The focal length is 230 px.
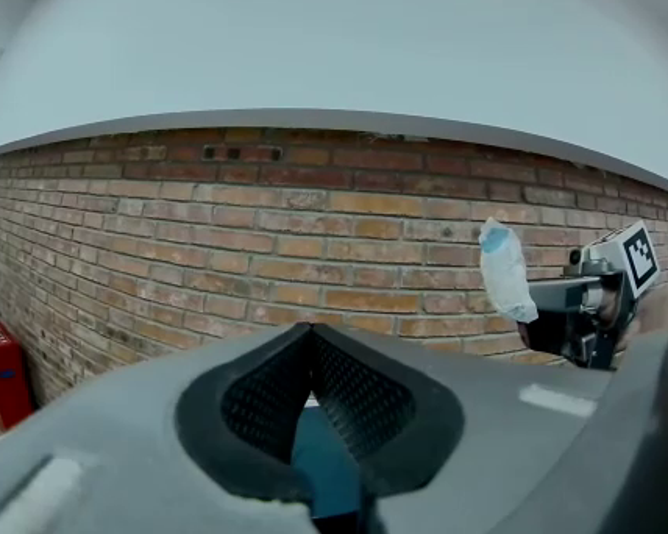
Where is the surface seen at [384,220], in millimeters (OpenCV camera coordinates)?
(124, -108, 559)

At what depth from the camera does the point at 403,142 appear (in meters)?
0.54

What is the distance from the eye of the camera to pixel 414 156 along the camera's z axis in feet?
1.78

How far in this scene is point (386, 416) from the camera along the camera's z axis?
0.229ft

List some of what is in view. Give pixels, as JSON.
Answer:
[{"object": "teal lid", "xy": [325, 448]}]

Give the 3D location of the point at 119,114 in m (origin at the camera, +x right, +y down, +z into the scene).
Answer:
(-0.564, -0.373, 0.381)

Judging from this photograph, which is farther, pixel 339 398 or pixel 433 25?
pixel 433 25

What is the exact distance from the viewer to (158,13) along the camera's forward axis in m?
0.34

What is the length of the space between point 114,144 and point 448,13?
3.621 ft

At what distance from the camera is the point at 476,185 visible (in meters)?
0.55

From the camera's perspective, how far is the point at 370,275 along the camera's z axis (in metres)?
0.57

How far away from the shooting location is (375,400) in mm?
74

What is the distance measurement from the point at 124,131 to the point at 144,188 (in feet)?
0.65

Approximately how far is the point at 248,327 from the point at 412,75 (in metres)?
0.70

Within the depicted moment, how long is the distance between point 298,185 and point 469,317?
0.55m

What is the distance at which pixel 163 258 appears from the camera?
559 mm

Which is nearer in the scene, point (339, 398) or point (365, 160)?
point (339, 398)
